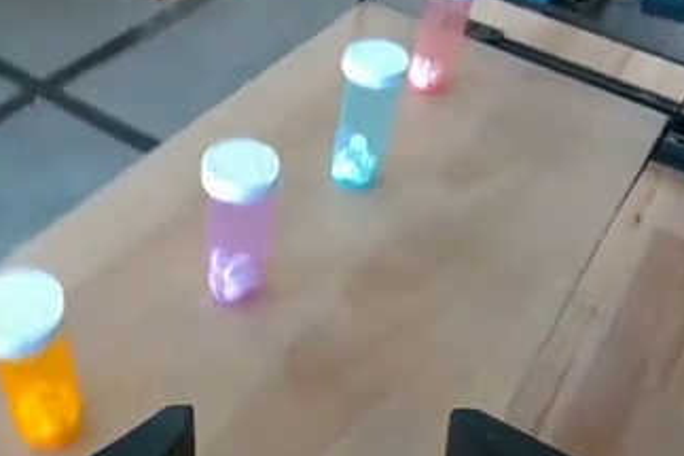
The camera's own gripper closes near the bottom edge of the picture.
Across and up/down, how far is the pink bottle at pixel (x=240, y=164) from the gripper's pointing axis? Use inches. The gripper should go 0.8 in left and 1.0 in up.
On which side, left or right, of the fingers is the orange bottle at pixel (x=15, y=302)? left
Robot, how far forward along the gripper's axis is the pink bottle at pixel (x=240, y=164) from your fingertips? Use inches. The pink bottle at pixel (x=240, y=164): 5.5 in.
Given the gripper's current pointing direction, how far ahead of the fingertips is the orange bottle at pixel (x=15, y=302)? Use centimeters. 8.1 cm forward.
